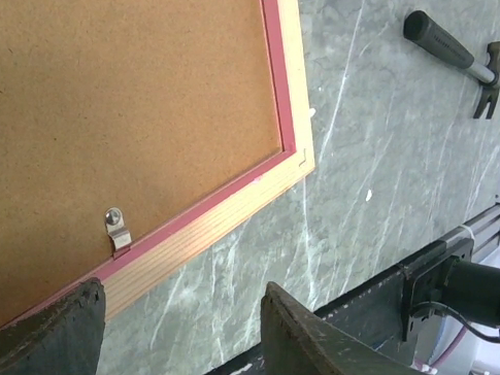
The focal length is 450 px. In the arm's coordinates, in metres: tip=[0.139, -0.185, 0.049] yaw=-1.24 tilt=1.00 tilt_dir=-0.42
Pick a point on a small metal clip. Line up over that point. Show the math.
Small metal clip: at (114, 222)
Where the gripper would land: (135, 271)
Offset right in the picture: about -0.003 m
Offset up in the picture: about 0.018 m
Picture right, in the arm's axes = (cos(yaw), sin(yaw)) = (cos(-1.24), sin(-1.24)) = (0.325, -0.946)
Picture up, in the arm's axes = (-sin(yaw), cos(yaw)) = (0.946, 0.325)
Move = offset right * picture right + offset up * picture up = -0.003 * (0.325, -0.946) + 0.018 * (0.946, 0.325) = (0.016, 0.009) m
Goal = tip + move = (0.139, -0.185) + (0.016, 0.009) = (0.155, -0.176) m
Length of the move = sqrt(0.016^2 + 0.009^2) = 0.018 m
Already lined up (within 0.02 m)? 0.018 < 0.02, so yes
